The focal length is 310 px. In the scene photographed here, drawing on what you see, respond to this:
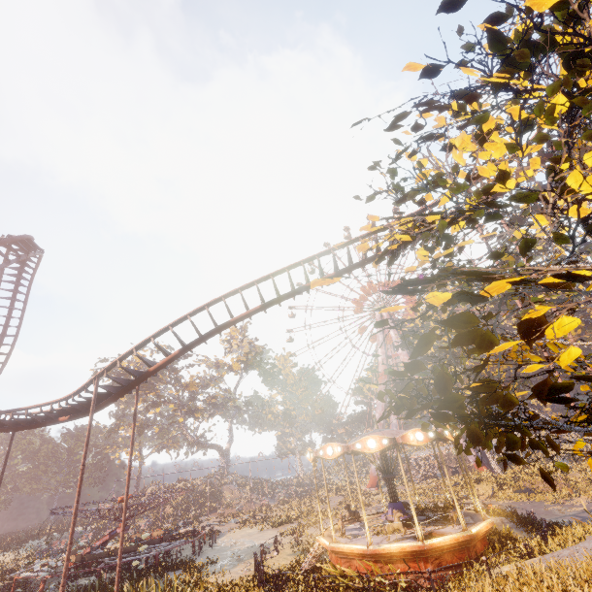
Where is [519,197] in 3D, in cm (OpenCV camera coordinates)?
(119, -52, 165)

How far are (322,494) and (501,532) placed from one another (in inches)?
1357

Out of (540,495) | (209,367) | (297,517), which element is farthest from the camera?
(209,367)

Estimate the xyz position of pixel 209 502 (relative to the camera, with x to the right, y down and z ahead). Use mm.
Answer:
(-13290, 31578, 47415)

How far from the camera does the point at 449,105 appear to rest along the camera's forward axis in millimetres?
3008

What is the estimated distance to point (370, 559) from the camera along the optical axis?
38.7ft

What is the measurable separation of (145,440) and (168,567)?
190 ft

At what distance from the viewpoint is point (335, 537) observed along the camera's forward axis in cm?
1455

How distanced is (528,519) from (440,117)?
1904cm

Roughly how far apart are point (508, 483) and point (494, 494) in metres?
1.77

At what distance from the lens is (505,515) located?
15.5 metres

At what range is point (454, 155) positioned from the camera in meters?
3.12

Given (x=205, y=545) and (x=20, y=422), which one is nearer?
(x=20, y=422)

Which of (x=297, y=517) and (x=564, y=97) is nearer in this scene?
(x=564, y=97)

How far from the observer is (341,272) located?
17219 millimetres

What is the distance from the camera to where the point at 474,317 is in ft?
6.97

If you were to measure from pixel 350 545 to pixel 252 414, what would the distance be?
62.6m

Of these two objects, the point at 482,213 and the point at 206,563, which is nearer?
the point at 482,213

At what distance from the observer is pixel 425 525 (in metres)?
14.2

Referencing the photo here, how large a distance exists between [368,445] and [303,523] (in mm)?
18947

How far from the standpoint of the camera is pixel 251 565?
56.3 feet

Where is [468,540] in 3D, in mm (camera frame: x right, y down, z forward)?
(6508, 9215, 11648)

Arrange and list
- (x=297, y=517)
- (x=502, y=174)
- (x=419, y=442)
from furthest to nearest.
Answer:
(x=297, y=517)
(x=419, y=442)
(x=502, y=174)
